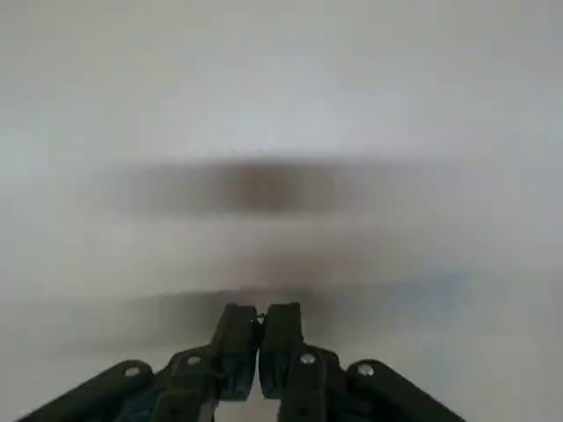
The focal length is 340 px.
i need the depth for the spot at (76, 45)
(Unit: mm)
That's 180 mm.
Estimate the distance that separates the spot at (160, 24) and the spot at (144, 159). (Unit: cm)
Roughly 7.2 cm.
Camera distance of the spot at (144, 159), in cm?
The spot at (144, 159) sits about 18.9 cm away.
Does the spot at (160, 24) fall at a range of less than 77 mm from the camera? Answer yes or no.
No.
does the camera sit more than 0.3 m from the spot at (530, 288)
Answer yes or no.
No.
